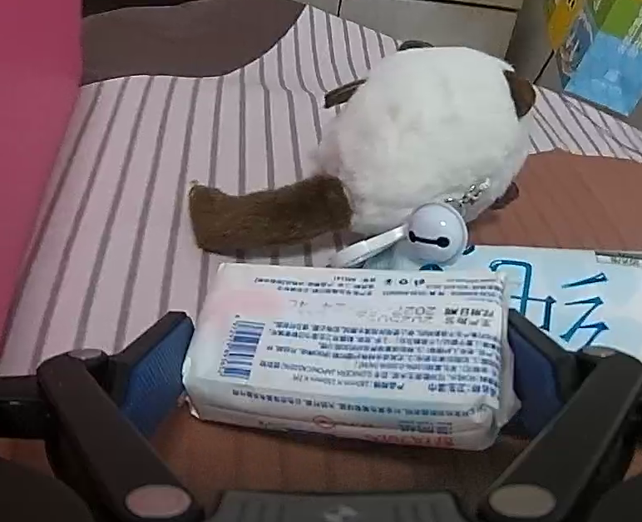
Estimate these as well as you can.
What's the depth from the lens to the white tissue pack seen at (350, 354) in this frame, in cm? Maybe 13.5 centimeters.
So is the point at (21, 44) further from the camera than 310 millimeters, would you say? no
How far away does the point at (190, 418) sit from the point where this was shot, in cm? Roughly 17.1 centimeters.
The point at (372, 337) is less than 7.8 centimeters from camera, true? no
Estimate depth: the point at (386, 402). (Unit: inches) The camera is 5.0 inches from the point at (386, 402).
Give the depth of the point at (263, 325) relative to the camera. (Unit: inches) Somewhere near 5.6 inches.
